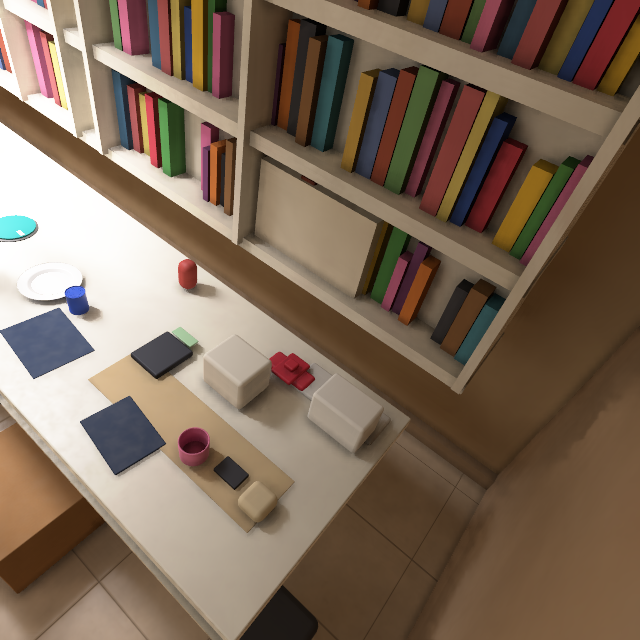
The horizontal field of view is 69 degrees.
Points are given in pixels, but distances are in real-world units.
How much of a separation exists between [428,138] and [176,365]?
42.39 inches

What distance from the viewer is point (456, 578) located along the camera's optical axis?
5.480 feet

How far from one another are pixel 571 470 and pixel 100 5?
2.27 meters

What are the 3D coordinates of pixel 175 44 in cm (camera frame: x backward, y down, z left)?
(-165.5, -99.0, 51.9)

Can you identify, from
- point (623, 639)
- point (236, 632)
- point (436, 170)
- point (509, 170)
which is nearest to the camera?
point (623, 639)

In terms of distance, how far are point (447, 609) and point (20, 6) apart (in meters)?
2.92

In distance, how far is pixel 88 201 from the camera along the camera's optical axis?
2.17 metres

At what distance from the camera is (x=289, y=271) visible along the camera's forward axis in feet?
5.73

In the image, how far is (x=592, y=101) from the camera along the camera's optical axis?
3.027 ft

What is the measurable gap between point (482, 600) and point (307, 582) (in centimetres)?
88.7

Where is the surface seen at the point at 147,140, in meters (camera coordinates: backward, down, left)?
(-2.087, -0.814, 0.782)

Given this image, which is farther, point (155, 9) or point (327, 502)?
point (155, 9)

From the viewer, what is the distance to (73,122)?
2.14m

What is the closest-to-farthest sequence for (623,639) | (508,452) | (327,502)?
1. (623,639)
2. (327,502)
3. (508,452)

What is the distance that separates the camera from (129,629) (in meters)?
1.67

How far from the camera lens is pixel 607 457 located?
1034 millimetres

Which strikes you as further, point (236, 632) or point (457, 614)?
point (457, 614)

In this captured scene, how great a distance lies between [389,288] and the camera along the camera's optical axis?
63.18 inches

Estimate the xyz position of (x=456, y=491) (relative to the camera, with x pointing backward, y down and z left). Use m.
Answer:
(-2.287, 0.852, -0.678)

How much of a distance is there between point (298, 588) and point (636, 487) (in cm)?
146.5

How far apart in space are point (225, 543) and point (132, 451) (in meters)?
0.38

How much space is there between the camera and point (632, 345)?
4.813ft

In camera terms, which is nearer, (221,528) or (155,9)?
(221,528)
